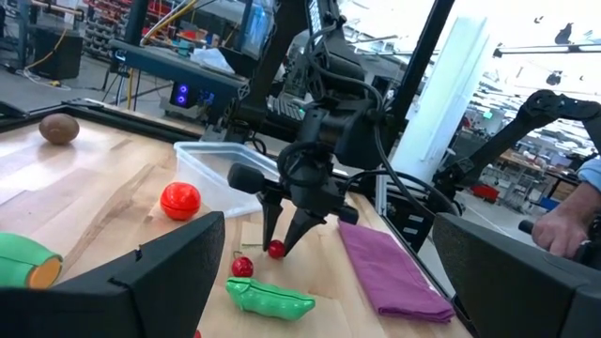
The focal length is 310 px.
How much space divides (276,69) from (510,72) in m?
4.743

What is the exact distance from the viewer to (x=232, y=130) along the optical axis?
0.735 metres

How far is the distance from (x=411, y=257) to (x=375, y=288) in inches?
7.16

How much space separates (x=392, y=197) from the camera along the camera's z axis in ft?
2.832

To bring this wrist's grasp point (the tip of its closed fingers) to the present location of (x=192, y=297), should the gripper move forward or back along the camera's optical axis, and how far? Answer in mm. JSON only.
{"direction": "back", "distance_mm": 27}

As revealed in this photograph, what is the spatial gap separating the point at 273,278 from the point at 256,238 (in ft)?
0.294

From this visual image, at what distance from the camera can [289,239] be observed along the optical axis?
0.422 m

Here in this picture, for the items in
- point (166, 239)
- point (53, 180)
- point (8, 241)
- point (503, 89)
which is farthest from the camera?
point (503, 89)

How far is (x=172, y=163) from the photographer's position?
0.631 metres

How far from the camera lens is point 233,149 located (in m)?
0.655

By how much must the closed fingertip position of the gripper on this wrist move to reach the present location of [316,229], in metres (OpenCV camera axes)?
(0.015, 0.087, 0.451)

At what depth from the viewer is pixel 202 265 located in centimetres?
8.7

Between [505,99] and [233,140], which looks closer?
[233,140]

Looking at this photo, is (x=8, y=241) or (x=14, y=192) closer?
(x=8, y=241)

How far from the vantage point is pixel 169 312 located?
7.1 centimetres

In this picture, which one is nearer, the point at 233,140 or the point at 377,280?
the point at 377,280

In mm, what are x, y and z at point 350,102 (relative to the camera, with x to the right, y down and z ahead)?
(53, -77, 336)

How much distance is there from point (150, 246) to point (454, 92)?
3998 millimetres

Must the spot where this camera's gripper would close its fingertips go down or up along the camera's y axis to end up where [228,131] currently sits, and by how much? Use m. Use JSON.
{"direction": "up", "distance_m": 0.116}

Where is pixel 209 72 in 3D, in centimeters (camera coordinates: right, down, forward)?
(-30.2, -32.1, 97.9)

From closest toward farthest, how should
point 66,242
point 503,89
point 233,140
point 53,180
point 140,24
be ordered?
point 66,242 < point 53,180 < point 233,140 < point 140,24 < point 503,89

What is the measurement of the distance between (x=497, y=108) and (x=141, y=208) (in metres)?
5.014

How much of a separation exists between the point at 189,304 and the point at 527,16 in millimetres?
5168

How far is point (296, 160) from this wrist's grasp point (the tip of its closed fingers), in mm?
267

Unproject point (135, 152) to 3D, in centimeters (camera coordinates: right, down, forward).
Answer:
(-34.8, -4.1, 62.8)

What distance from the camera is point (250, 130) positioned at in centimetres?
73.8

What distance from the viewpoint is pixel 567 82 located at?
153.36 inches
